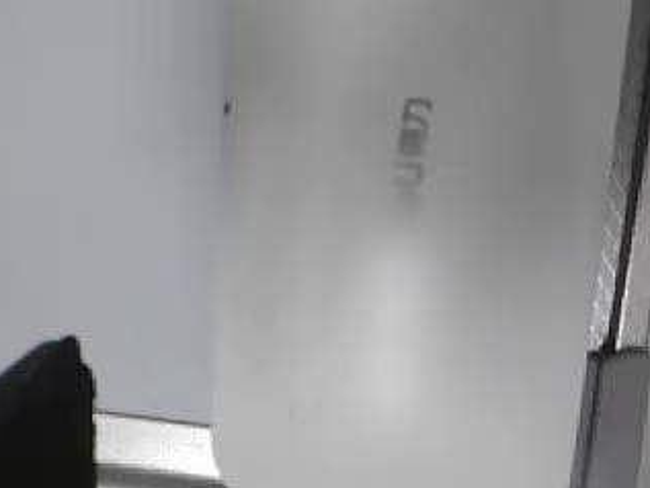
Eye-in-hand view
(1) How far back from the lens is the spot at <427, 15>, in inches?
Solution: 6.3
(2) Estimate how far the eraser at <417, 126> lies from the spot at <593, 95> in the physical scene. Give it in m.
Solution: 0.029
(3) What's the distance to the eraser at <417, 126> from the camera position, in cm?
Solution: 16.4
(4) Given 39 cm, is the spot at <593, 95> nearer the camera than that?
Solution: Yes.
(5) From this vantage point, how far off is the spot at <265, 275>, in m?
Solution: 0.174
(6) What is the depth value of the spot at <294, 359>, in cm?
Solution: 17.5
